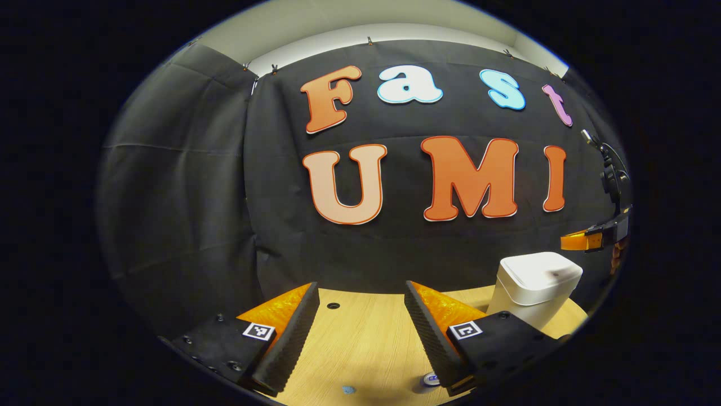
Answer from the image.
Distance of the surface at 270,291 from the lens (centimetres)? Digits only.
66.1

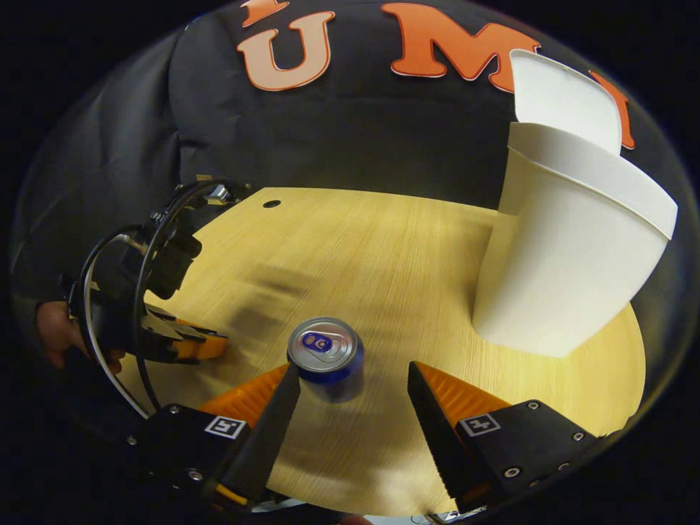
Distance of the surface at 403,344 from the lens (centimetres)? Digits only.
27.8

